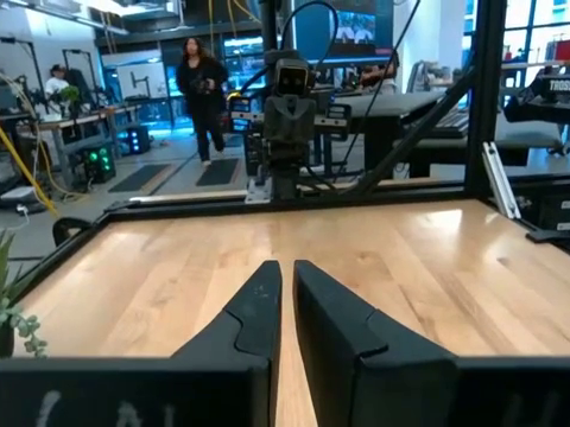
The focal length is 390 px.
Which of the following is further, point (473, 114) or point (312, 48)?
point (312, 48)

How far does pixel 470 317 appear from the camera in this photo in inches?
16.03

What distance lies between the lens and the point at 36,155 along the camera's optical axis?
371.1cm

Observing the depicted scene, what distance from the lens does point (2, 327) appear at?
0.33m

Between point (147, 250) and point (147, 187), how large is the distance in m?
3.62

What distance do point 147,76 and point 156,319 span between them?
17.641 feet

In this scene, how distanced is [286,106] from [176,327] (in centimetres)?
33.4

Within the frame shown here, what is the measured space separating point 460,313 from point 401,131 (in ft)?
2.33

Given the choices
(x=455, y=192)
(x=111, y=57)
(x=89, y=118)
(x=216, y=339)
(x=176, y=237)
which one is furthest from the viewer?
(x=111, y=57)

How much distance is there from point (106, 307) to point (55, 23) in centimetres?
557.9

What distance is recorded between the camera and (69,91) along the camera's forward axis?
167.82 inches

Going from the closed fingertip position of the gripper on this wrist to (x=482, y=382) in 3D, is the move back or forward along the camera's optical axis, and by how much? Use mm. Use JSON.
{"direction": "back", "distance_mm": 73}

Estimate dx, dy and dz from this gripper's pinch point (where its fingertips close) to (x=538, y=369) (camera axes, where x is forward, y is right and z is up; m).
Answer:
(-0.073, 0.023, 0.006)

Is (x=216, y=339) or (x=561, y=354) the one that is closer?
(x=216, y=339)

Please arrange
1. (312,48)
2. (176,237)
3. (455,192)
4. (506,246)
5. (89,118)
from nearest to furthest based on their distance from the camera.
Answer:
(506,246) < (176,237) < (455,192) < (312,48) < (89,118)

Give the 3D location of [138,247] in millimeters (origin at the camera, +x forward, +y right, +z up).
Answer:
(628, -248, -57)

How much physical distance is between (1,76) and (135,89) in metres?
1.78

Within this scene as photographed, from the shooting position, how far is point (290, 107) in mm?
551

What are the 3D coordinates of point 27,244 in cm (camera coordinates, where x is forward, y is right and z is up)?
(281.1, -200.6, -24.5)

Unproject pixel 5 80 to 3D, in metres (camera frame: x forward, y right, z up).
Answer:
(3.559, -2.774, 1.328)

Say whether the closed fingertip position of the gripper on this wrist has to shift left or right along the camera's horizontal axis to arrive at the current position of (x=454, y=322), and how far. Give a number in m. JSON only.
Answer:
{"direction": "right", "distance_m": 0.170}

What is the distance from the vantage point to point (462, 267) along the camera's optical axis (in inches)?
20.06

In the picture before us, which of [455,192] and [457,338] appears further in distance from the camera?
[455,192]

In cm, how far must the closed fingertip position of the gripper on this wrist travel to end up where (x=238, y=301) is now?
3.3

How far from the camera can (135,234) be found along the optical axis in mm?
684

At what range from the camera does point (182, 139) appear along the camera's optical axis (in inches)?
216.50

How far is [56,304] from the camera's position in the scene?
1.524 ft
